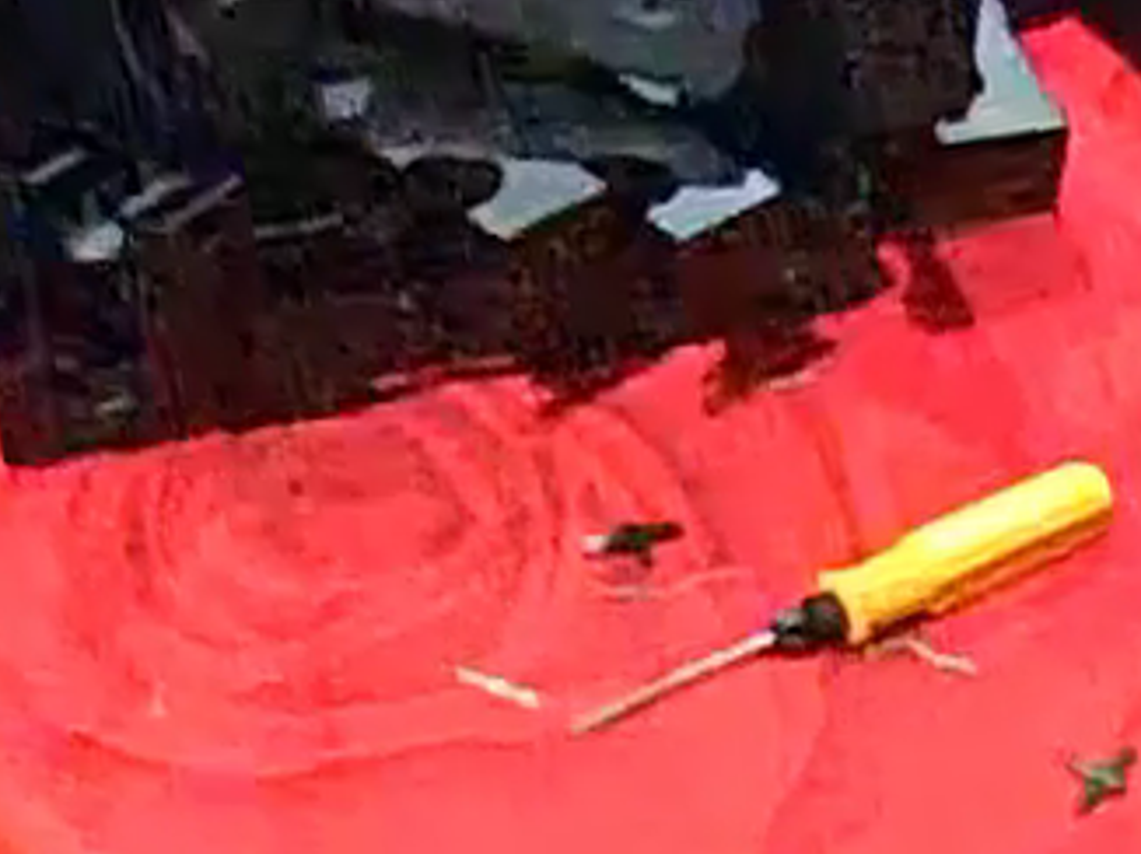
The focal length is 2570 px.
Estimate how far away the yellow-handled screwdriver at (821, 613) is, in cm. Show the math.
Edges: (580, 734), (1107, 472)
Real size across the view ≈ 11.7 cm
Size in the image = √((1107 − 580)² + (734 − 472)²) = 589 px
Depth = focal length × real size / size in the image = 2570 × 11.7 / 589 = 51.1 cm
